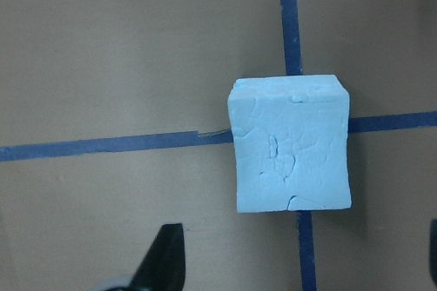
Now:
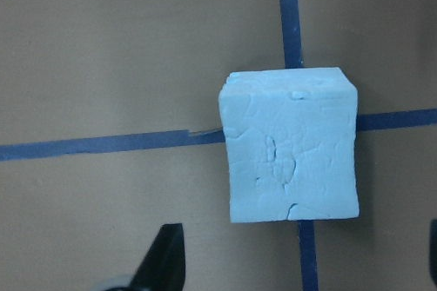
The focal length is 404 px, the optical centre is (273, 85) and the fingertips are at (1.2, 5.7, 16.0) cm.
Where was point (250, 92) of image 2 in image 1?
[255, 96]
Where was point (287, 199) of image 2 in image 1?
[287, 191]
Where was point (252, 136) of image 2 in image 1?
[257, 135]
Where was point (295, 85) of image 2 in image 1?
[295, 90]
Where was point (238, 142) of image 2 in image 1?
[245, 140]
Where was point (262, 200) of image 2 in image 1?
[265, 192]
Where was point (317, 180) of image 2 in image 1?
[314, 174]
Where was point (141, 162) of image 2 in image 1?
[154, 161]
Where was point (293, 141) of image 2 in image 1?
[293, 140]
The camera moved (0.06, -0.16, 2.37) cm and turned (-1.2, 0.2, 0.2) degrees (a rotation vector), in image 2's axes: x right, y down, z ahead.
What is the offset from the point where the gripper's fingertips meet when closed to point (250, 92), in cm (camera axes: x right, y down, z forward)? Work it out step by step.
Match in image 1: (255, 96)
Lens distortion: small
Corrected for the turn = (255, 96) rotated by (1.2, -0.2, -0.2) degrees = (254, 88)
Disparity in x = 254 − 250 = 4 px, too small to triangulate
Depth by eye ≈ 17.2 cm
Right of the camera = (x − centre x) × depth ÷ focal length = (250 − 273) × 17.2 ÷ 404 = -1.0 cm
Down from the camera = (y − centre y) × depth ÷ focal length = (92 − 85) × 17.2 ÷ 404 = 0.3 cm
From the fingertips = (right, down, depth) − fingertips = (-1.0, 0.3, 17.2) − (1.2, 5.7, 16.0) = (-2.2, -5.4, 1.2) cm
Between the fingers? no
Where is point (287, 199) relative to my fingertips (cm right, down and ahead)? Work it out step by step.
Match in image 1: (287, 191)
Lens distortion: small
Corrected for the turn = (287, 191) rotated by (1.2, -0.2, -0.2) degrees = (286, 182)
Disparity in y = 182 − 199 = -17 px
Pixels from centre = 182 − 85 = 97 px
Depth = (focal length × move down − pixels from centre × move ahead) ÷ disparity = (404 × (-0.16) − 97 × 2.37) ÷ (-17) = (-64.64 − 229.89) ÷ (-17) = -294.53 ÷ (-17) = 17.3 cm
Right of the camera = (x − centre x) × depth ÷ focal length = (287 − 273) × 17.3 ÷ 404 = 0.6 cm
Down from the camera = (y − centre y) × depth ÷ focal length = (199 − 85) × 17.3 ÷ 404 = 4.9 cm
From the fingertips = (right, down, depth) − fingertips = (0.6, 4.9, 17.3) − (1.2, 5.7, 16.0) = (-0.6, -0.8, 1.3) cm
Between the fingers? maybe
